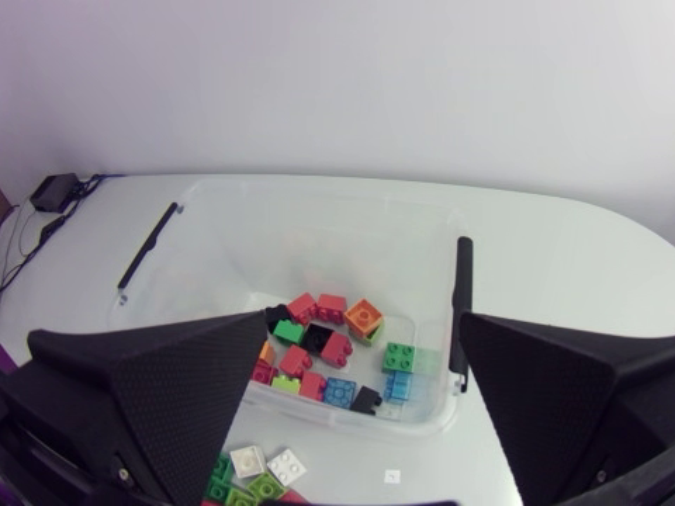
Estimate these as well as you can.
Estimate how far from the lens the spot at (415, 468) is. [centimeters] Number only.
27.3

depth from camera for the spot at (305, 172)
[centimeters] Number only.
59.6

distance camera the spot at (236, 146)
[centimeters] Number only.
57.7

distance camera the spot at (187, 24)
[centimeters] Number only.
38.1

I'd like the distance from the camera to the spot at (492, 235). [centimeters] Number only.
44.9

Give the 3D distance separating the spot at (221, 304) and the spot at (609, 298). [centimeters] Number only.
54.5

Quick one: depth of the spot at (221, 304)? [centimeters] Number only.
37.6

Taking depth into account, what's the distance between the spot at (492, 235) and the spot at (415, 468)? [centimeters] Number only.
34.8

